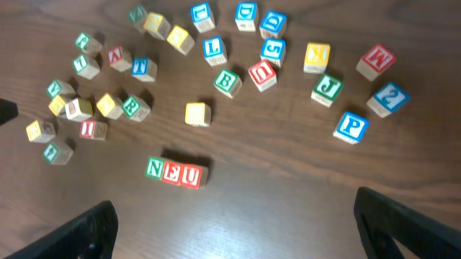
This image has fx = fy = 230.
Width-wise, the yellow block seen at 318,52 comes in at 3 cm.
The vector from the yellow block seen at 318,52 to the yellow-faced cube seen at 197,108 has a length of 19 cm.
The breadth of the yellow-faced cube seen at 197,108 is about 4 cm.
